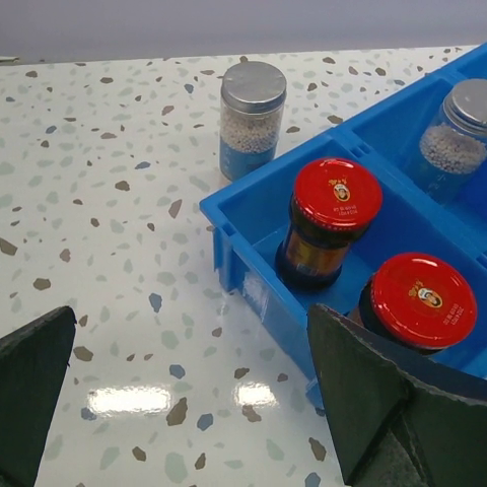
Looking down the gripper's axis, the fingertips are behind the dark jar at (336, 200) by 140 millimeters.
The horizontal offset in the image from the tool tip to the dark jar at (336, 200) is 100 millimeters right.
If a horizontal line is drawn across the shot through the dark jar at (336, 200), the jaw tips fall below it.
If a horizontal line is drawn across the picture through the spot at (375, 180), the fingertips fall below it.
